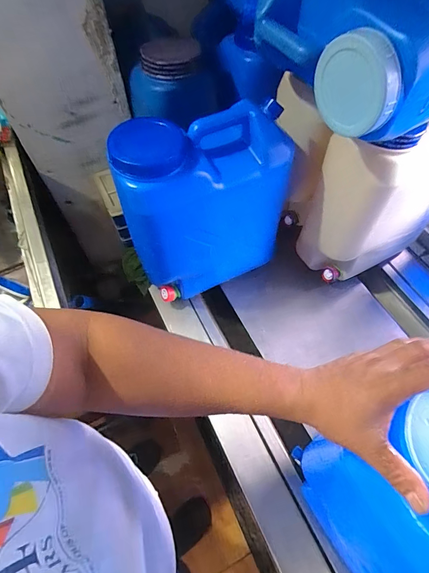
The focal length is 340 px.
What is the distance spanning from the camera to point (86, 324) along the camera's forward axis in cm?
32.3

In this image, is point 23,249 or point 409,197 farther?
point 23,249

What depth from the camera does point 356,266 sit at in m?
0.840

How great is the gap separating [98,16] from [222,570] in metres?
1.567

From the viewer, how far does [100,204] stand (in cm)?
99.3

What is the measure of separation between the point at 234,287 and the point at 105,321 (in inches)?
23.87

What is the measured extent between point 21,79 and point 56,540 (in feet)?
2.631

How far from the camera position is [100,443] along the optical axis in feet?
1.344

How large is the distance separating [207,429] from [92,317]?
1.171m

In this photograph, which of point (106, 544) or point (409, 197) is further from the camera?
point (409, 197)

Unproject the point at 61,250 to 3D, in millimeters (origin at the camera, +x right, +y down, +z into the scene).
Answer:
(-486, -117, 1095)

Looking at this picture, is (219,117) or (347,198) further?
(347,198)

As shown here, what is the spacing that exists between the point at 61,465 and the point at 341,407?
0.858 feet

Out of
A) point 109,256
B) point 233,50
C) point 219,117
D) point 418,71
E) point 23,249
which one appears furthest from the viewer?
point 109,256

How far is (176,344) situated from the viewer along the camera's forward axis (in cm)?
33.5

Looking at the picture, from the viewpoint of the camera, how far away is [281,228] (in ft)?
3.218

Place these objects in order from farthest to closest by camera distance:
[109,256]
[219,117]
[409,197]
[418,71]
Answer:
[109,256] > [409,197] > [219,117] > [418,71]

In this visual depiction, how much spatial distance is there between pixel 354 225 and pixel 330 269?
0.199 meters

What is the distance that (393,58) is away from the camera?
1.269ft

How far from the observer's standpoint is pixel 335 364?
345mm

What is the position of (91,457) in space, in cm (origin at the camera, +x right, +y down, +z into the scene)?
(-13.2, 18.3, 37.9)

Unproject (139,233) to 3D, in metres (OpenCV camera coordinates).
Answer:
(-0.139, -0.099, 0.634)

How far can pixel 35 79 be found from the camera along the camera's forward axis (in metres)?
0.702
